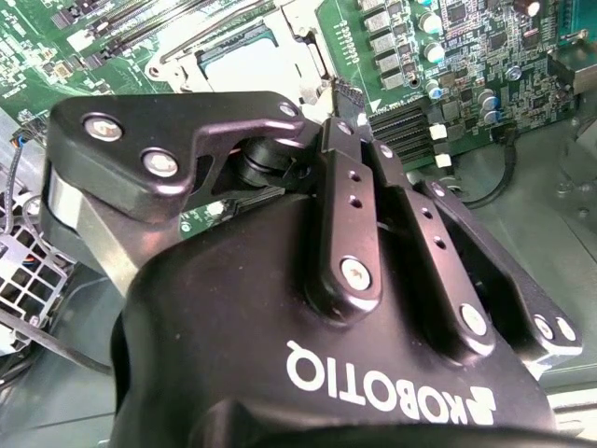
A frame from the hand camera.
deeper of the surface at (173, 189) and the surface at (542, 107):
The surface at (542, 107)
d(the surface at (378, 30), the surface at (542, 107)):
10.9 cm
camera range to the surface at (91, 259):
8.1 cm
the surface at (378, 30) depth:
17.9 cm
